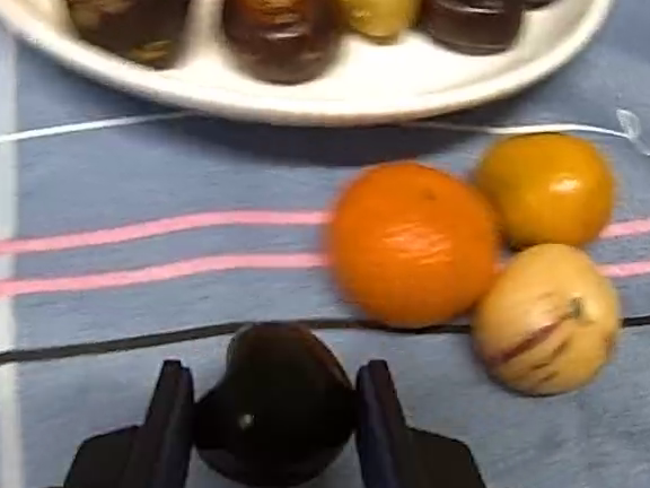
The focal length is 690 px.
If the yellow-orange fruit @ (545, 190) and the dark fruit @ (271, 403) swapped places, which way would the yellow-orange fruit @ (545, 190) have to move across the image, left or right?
Left

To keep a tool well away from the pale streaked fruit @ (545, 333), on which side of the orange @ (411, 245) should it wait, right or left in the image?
Left

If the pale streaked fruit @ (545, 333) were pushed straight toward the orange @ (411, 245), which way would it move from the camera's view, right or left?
Left

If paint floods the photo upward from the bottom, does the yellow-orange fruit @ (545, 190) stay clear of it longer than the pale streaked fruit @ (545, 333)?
Yes

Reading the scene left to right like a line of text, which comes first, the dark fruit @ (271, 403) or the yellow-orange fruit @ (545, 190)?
The dark fruit

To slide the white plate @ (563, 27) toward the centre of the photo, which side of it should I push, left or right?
Right

